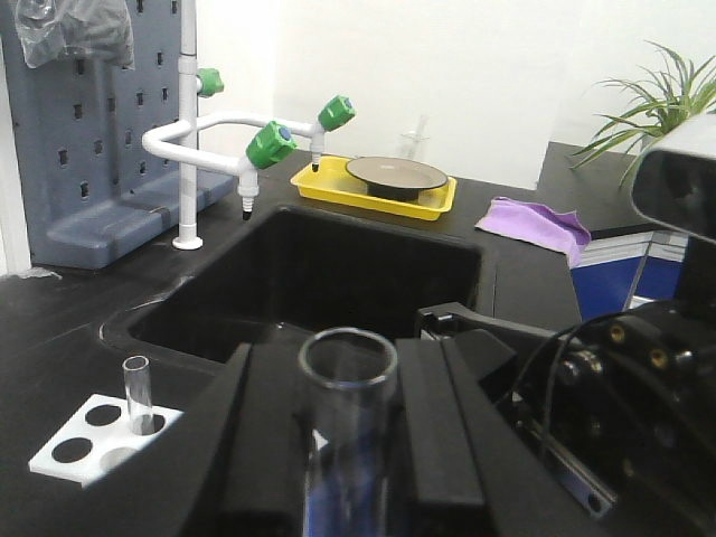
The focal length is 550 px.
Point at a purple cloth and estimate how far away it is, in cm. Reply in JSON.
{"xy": [536, 219], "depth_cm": 111.6}
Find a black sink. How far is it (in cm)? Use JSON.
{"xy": [337, 270], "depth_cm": 107.2}
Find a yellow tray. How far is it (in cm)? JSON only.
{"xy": [354, 197], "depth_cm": 111.3}
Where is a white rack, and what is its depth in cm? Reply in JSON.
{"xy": [84, 442], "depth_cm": 37.2}
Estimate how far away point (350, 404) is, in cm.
10.3
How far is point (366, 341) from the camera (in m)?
0.12
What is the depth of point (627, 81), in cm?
200.6
